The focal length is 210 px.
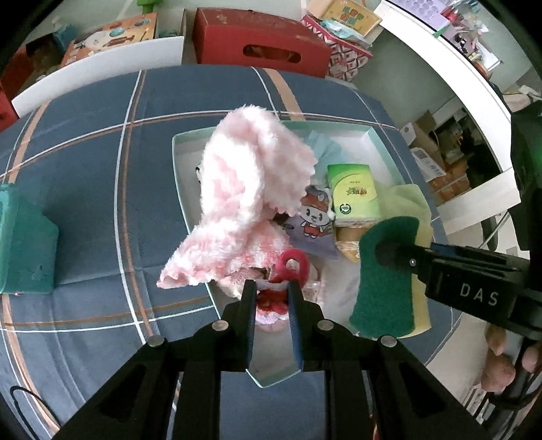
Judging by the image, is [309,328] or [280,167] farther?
[280,167]

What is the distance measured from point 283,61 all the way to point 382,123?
27.1 centimetres

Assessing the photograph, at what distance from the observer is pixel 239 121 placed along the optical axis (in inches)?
5.83

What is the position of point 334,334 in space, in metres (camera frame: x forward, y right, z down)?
(0.071, 0.025, 0.045)

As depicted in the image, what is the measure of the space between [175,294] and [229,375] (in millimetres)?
86

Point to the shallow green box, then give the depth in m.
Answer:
[382, 148], 0.285 m

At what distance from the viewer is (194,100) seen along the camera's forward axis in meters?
0.233

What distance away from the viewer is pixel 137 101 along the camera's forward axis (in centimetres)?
20.6

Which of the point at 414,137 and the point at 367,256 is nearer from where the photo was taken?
the point at 367,256

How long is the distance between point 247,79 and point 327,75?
16.51 inches

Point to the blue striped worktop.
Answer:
(83, 162)

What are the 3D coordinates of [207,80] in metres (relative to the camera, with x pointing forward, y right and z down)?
(0.257, -0.096, -0.216)

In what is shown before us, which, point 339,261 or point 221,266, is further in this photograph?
point 339,261

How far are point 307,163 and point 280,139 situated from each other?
0.110ft

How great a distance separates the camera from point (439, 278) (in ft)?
0.221

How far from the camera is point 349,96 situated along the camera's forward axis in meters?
0.369

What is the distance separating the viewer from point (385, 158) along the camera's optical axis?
0.286m

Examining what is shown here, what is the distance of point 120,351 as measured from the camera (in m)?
0.117

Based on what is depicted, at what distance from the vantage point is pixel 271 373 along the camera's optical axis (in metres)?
0.148
